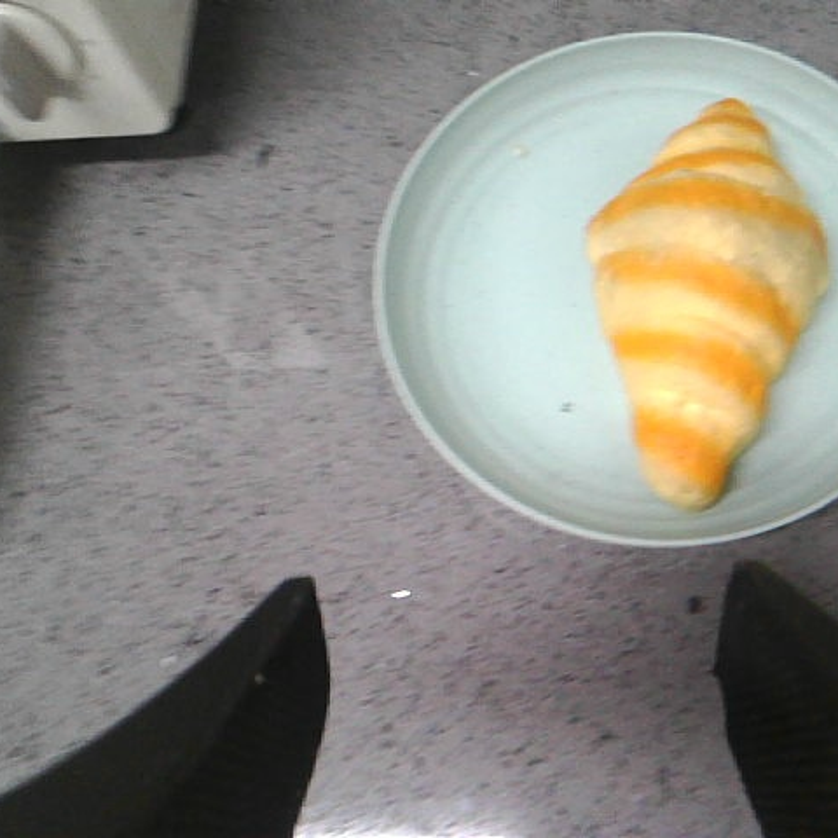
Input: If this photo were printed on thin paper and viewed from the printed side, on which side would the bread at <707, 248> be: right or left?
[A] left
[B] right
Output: [B] right
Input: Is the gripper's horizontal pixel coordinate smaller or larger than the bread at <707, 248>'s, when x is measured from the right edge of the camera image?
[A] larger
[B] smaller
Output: [A] larger
